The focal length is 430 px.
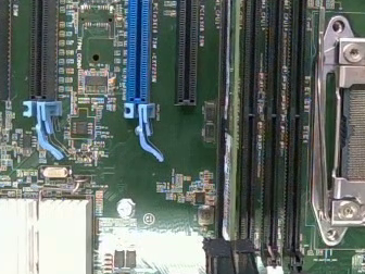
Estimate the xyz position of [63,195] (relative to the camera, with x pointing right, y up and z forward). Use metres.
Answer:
(-0.052, -0.025, 0.194)

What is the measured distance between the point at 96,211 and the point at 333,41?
0.424ft

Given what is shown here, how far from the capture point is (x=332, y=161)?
188 mm

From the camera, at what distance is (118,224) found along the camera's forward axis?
0.19 meters

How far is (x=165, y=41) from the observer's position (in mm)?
188

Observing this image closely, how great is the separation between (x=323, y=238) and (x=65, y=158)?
0.397ft

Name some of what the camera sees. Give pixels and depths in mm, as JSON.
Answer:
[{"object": "green motherboard", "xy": [160, 213], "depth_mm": 194}]

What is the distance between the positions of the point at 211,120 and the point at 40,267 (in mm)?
96

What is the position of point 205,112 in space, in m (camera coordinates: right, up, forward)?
(0.011, 0.011, 0.190)

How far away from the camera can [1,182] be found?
0.19 meters

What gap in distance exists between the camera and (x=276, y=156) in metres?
0.19

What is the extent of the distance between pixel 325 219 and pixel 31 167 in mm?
133

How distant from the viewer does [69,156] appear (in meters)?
0.19

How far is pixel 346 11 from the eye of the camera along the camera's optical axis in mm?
185

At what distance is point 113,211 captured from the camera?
19.4 centimetres
